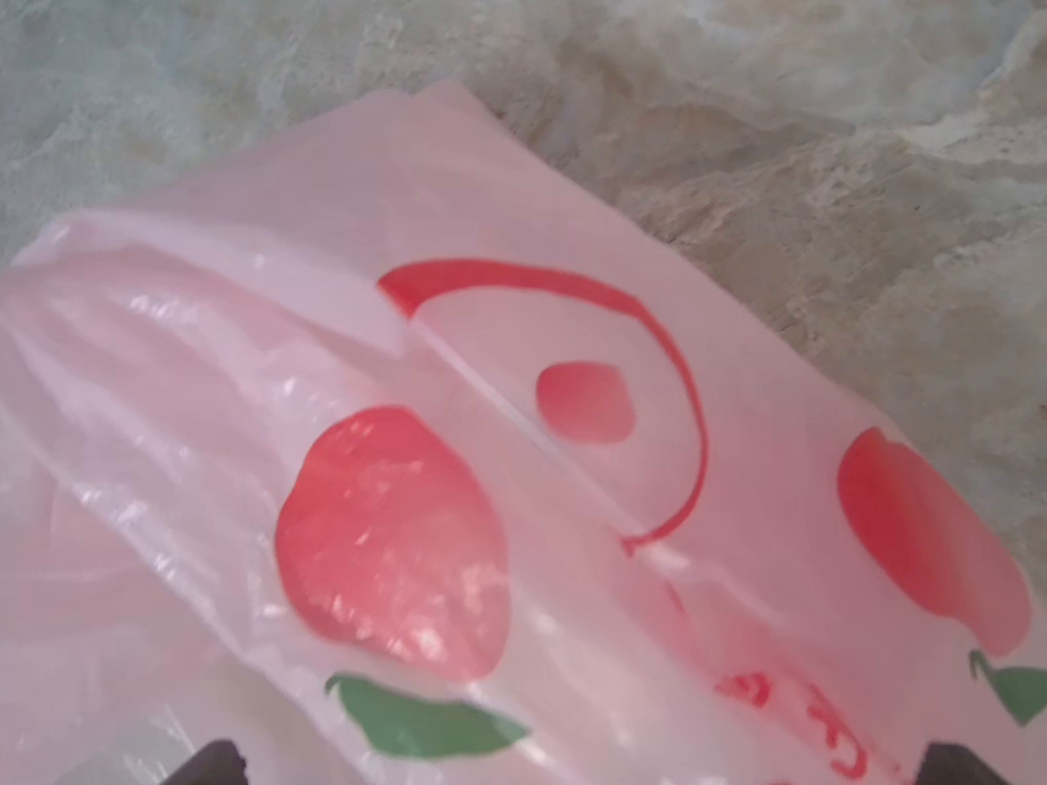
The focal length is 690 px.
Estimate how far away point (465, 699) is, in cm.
12.4
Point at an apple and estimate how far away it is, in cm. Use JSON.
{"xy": [386, 537], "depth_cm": 13.1}
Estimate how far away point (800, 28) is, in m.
0.21
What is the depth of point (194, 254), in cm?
14.8
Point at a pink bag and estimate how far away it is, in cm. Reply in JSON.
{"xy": [365, 452], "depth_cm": 13.3}
